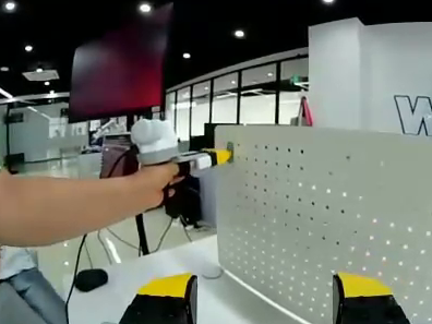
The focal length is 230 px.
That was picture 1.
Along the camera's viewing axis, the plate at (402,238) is 0.20 m out.
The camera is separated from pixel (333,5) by 2.31 m.
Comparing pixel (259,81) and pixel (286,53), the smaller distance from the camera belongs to pixel (286,53).
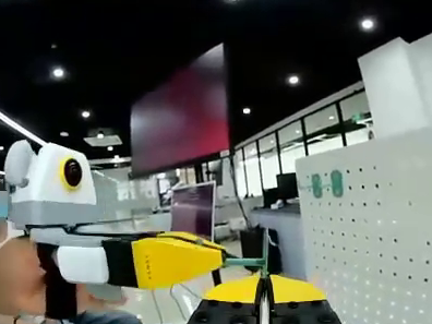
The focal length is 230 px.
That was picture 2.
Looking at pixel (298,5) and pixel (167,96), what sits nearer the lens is pixel (167,96).
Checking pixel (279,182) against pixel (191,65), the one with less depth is pixel (191,65).
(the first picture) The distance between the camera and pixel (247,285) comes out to 0.50 m.
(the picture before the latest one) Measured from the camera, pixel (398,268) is 0.20 m away.
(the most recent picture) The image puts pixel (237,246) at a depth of 3.89 m.
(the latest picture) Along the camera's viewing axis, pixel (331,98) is 3.74 m out.
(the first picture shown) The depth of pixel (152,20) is 0.62 m.
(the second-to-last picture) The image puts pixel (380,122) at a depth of 2.11 m.
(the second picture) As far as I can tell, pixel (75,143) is 5.04 m from the camera.
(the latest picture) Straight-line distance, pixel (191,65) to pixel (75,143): 5.54 m.
